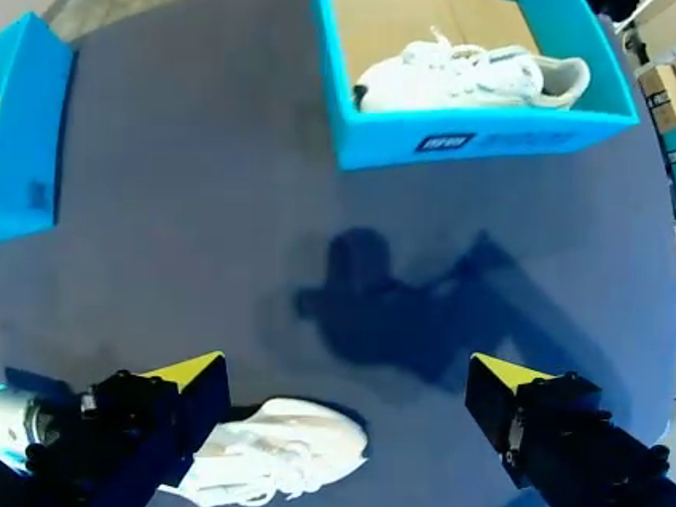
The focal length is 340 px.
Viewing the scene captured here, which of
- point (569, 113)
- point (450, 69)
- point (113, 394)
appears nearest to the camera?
point (113, 394)

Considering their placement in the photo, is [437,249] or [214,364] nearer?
[214,364]

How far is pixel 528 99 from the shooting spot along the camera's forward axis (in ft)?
0.963

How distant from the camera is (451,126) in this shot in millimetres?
266

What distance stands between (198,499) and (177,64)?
0.526m

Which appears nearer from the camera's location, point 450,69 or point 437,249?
point 450,69

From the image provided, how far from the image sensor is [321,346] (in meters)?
0.369

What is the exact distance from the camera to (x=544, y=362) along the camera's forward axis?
1.265 ft

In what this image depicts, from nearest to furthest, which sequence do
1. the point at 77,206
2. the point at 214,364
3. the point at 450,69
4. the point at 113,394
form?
1. the point at 113,394
2. the point at 214,364
3. the point at 450,69
4. the point at 77,206

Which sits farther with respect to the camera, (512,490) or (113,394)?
(512,490)

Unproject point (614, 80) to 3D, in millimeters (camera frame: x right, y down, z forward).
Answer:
(356, -219, 278)

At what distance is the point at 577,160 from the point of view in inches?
15.73

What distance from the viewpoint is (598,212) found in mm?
401

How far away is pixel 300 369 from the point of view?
1.202 feet

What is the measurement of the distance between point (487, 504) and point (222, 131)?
652 mm

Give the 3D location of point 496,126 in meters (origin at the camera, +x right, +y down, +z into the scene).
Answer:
(0.148, -0.118, 0.273)

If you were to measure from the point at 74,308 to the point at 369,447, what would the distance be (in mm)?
428

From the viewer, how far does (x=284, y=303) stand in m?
0.368

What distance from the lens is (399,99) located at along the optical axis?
0.312 metres

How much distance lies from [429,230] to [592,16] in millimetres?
393

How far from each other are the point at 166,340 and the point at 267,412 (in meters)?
0.146

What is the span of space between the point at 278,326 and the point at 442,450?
0.271 meters

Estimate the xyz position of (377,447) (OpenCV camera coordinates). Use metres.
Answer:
(0.047, 0.243, 0.369)
